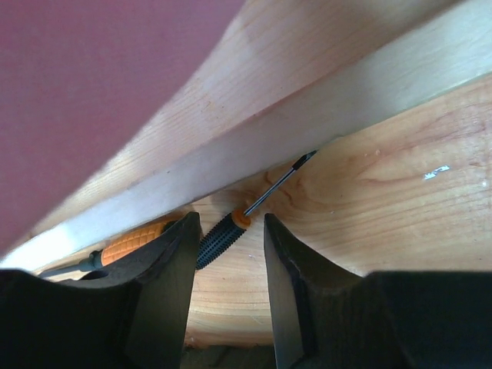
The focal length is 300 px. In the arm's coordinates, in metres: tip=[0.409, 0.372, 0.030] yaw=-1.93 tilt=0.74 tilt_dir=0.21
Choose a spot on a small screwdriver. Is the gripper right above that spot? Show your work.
Small screwdriver: pixel (226, 232)
Spot straight below the gripper: (231, 221)
Gap right in the image ~ -0.003 m
Gap up in the image ~ -0.006 m
Image right, in the arm's axes = (cos(yaw), sin(yaw)) = (cos(-1.93), sin(-1.93)) = (-0.352, -0.936)
Image up, in the arm's axes = (-sin(yaw), cos(yaw)) = (0.936, -0.352)
Move = gap right * image right + gap up * image up = -0.003 * (-0.352, -0.936) + (-0.006) * (0.936, -0.352) = (-0.005, 0.005) m
Target = tip + move = (0.409, 0.372) + (-0.005, 0.005) = (0.404, 0.377) m
Length of the move = sqrt((-0.005)**2 + 0.005**2) = 0.007 m
Lined up (within 0.02 m)? 0.007 < 0.02, so yes
